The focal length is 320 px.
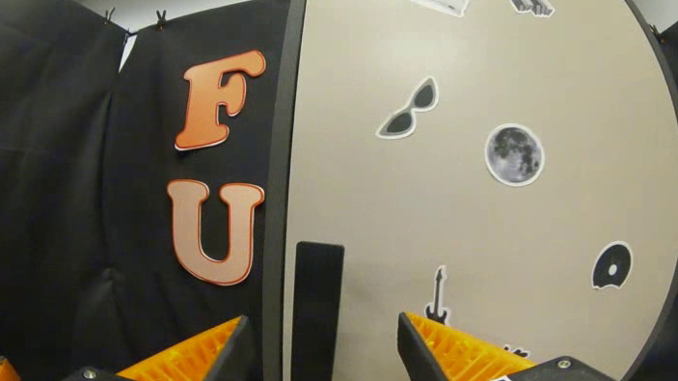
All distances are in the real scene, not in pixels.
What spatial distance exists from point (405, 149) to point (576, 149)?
0.15 meters

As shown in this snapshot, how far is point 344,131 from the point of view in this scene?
23.3 centimetres

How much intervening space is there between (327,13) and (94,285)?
2.519 feet

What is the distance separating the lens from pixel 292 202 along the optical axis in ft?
0.78

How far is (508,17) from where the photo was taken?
21.0cm

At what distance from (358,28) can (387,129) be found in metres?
0.11

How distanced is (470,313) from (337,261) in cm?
11.5

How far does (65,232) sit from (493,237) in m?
0.80

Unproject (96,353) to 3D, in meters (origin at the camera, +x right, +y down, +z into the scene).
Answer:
(-0.587, 0.473, 0.486)

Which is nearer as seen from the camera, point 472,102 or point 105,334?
point 472,102

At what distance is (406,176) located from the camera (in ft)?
0.73

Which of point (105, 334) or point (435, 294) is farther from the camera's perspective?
point (105, 334)

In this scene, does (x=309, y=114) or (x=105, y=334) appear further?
(x=105, y=334)

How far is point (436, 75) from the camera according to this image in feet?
0.73

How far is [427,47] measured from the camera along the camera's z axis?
0.22 m

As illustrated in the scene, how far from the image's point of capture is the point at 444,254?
0.21m

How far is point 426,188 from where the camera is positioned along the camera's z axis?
0.22m

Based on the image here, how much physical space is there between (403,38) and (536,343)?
0.31 m

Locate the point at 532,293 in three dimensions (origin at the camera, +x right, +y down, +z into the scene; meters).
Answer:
(0.153, 0.093, 0.198)

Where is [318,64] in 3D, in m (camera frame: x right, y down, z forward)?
(-0.016, -0.120, 0.240)

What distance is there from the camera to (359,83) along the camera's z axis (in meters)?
0.23
